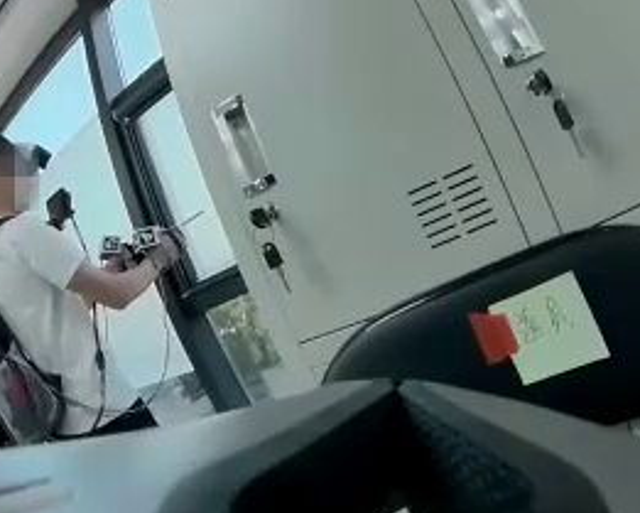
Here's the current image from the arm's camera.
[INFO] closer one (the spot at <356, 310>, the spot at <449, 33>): The spot at <449, 33>
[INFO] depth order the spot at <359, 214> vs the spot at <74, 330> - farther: The spot at <74, 330>
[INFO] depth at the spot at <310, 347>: 39.8 centimeters
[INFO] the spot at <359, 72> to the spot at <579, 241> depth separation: 6.1 centimeters
